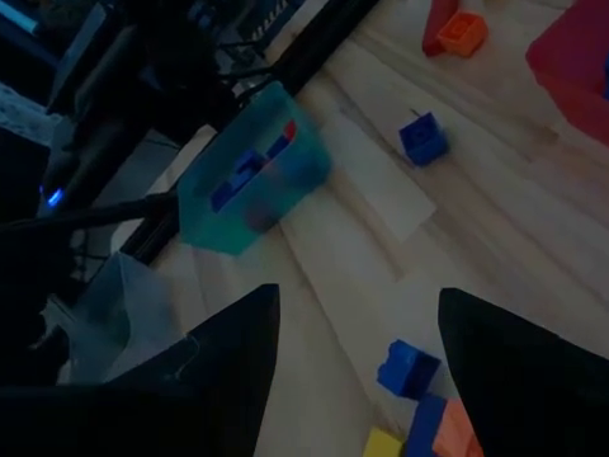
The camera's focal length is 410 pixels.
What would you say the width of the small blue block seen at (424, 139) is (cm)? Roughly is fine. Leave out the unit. 3
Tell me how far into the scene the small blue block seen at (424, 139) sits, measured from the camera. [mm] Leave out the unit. 351
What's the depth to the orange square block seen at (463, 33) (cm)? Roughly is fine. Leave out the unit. 38
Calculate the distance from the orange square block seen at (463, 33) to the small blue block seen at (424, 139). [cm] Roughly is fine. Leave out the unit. 12
